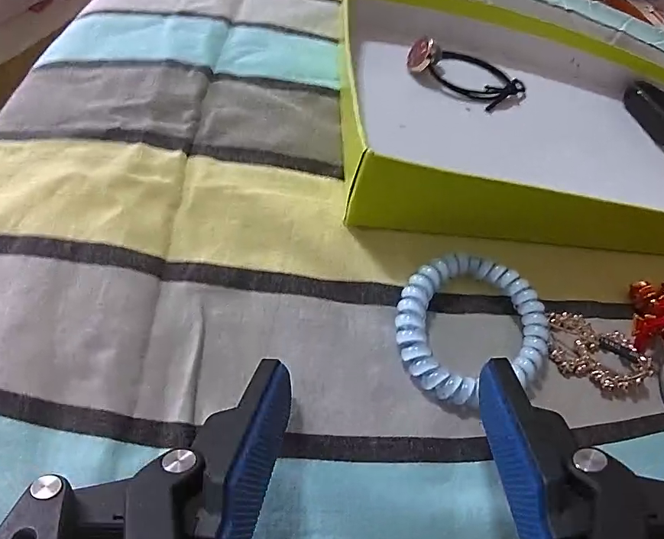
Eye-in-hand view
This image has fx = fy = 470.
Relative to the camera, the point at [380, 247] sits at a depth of 16.5 centimeters.
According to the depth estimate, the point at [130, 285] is 13.7 centimeters from the camera.
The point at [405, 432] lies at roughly 13.1 centimeters from the camera.
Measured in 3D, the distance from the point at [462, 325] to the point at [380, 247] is 4.0 centimeters.
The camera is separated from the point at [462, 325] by 15.5 centimeters.
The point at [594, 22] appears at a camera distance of 35.0 centimeters.
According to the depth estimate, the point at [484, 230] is 17.0 centimeters from the camera.
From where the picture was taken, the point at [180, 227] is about 15.2 centimeters away.
